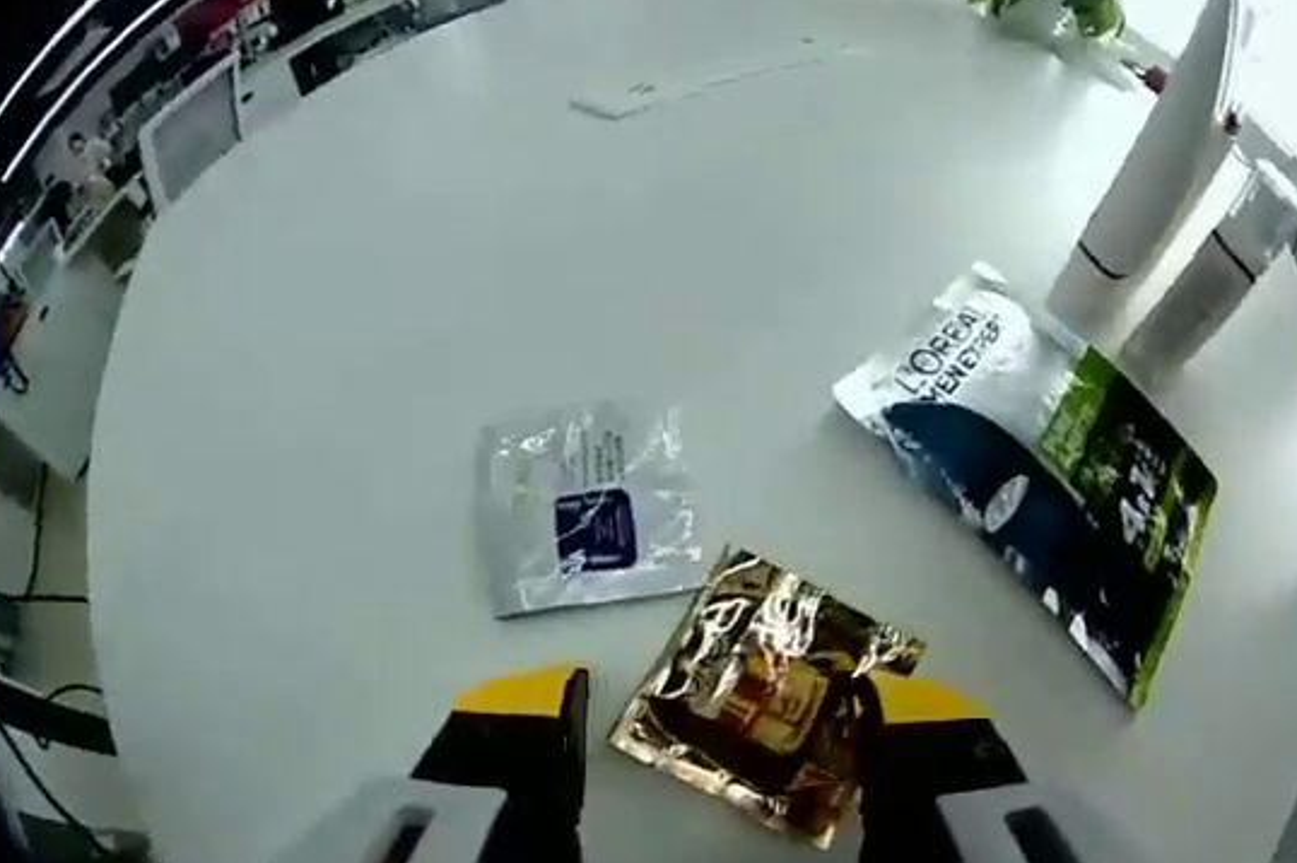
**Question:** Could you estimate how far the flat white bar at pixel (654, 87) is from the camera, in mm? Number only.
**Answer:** 279

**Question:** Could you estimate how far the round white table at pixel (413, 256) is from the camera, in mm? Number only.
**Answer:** 199

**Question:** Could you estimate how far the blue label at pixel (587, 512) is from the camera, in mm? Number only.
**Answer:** 143

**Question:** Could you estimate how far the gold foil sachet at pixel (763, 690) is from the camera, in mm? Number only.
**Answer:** 120

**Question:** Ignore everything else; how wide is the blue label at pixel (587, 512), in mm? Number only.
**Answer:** 23

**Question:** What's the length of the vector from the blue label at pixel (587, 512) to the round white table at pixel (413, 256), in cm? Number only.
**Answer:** 16.2

